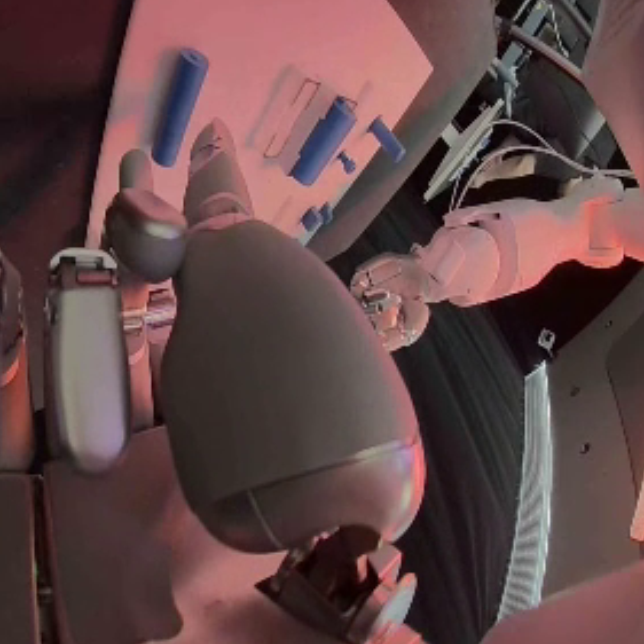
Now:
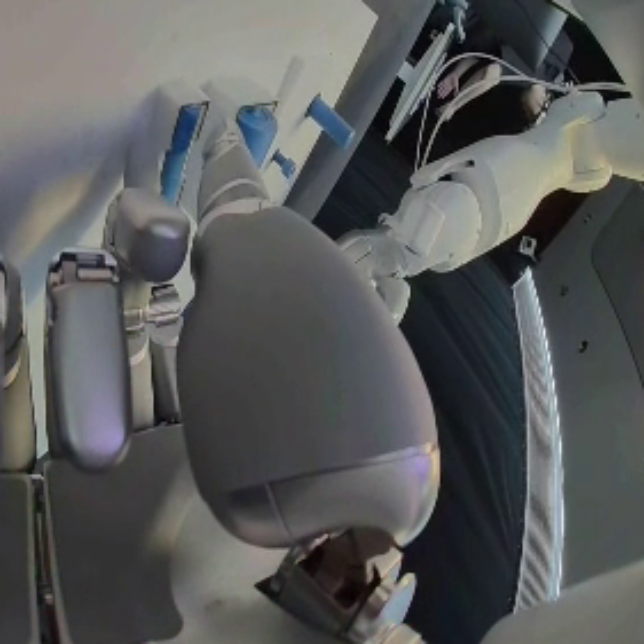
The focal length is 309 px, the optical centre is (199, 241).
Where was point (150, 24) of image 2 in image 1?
[299, 17]
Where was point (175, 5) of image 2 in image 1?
[313, 12]
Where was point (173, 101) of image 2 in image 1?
[299, 72]
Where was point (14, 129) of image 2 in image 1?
[217, 45]
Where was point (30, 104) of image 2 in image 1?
[230, 34]
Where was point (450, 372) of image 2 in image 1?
[452, 438]
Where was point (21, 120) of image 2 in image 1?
[222, 41]
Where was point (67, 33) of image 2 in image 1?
[261, 2]
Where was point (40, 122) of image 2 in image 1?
[230, 48]
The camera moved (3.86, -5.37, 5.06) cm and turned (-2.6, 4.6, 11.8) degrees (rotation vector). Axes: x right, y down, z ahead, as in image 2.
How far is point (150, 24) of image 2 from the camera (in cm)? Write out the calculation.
In image 1: (299, 17)
Lens distortion: too large to triangulate
Depth by eye ≈ 9.7 cm
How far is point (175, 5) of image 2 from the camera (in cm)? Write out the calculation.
In image 1: (313, 12)
Lens distortion: too large to triangulate
Depth by eye ≈ 10.0 cm
